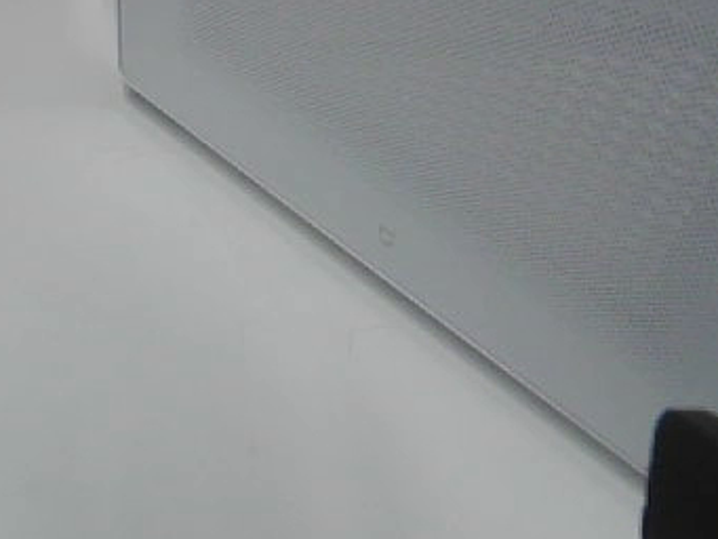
sensor-to-point (693,158) distance ... 329 millimetres
distance camera to point (544,415) ... 443 millimetres
point-to-point distance point (546,314)–point (693,158) ... 101 millimetres
point (32,118) depth estimate ... 514 millimetres
which farther point (607,163) or point (546,314) ... Point (546,314)
point (264,411) camera distance ... 422 millimetres
